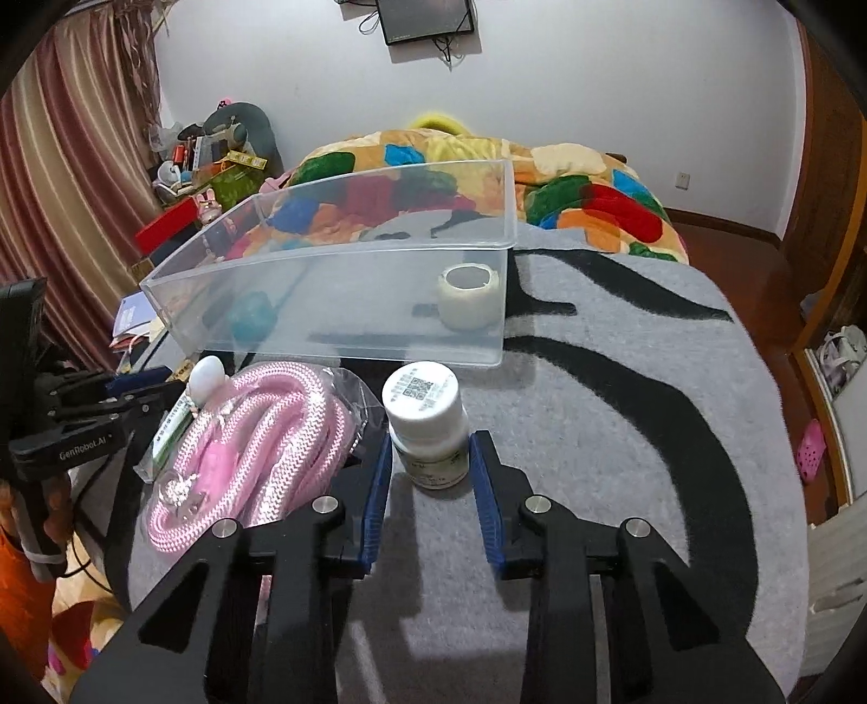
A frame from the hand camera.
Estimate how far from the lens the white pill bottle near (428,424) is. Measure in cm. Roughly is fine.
10 centimetres.

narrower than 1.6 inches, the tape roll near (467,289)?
Yep.

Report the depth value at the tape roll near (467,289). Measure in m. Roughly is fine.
0.14 metres.

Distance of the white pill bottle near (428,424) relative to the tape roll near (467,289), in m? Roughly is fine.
0.07 metres.

